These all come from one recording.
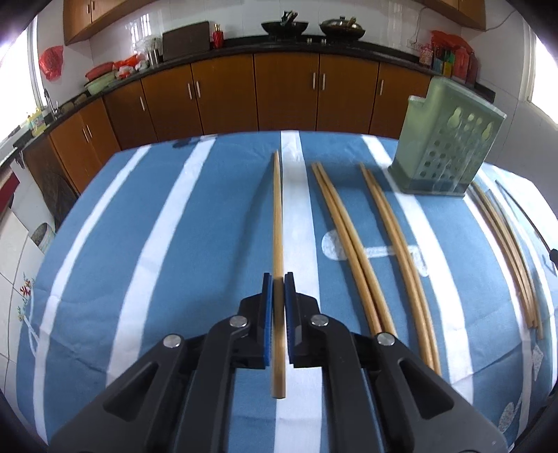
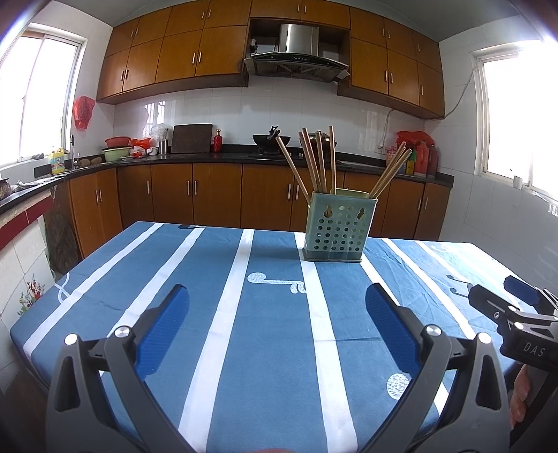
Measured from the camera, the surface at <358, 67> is 1.34 m away.
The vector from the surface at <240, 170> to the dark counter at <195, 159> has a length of 0.35 m.
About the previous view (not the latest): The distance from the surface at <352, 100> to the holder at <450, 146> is 1.20 m.
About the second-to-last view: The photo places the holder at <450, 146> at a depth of 0.16 m.
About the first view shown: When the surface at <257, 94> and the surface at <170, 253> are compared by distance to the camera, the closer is the surface at <170, 253>.
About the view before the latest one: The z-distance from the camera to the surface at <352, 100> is 1.10 m.
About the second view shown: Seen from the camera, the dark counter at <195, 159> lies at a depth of 1.43 m.
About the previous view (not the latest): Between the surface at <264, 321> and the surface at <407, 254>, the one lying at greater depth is the surface at <407, 254>.
